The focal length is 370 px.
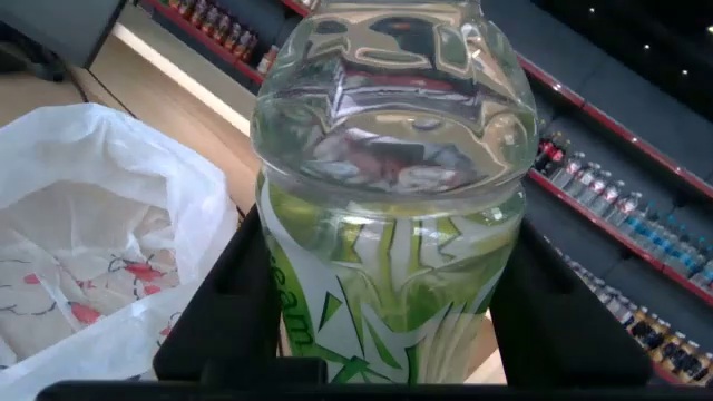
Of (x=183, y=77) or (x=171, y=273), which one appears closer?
(x=171, y=273)

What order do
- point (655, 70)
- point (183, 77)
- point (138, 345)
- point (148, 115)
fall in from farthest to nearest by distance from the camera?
point (655, 70)
point (148, 115)
point (183, 77)
point (138, 345)

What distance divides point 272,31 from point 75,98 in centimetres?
147.1

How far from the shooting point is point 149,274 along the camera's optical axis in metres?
0.41

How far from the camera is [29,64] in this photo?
0.60 m

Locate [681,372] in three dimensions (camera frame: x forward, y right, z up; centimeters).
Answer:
(157.4, 143.8, -75.3)

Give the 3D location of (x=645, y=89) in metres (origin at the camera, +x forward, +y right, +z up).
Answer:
(1.686, 1.377, 0.524)

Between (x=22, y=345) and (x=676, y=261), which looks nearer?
(x=22, y=345)

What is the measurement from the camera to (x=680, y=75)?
1560mm

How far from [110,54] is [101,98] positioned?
82 millimetres

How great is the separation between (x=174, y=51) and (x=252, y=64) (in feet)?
4.96

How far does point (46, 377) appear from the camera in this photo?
22.8 centimetres

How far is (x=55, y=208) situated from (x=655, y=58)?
2.14 metres

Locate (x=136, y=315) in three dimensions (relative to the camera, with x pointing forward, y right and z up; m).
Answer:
(0.267, -0.160, -0.085)

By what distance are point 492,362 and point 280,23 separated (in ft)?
6.22

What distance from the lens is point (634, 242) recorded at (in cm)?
166.3

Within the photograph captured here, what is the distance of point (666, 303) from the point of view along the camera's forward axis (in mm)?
1811

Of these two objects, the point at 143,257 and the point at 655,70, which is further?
the point at 655,70

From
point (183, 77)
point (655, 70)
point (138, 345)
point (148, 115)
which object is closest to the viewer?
point (138, 345)

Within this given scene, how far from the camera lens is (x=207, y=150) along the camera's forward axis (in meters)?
0.63

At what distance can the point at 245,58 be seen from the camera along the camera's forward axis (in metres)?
1.82

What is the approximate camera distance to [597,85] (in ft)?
5.74

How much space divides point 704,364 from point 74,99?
2339mm
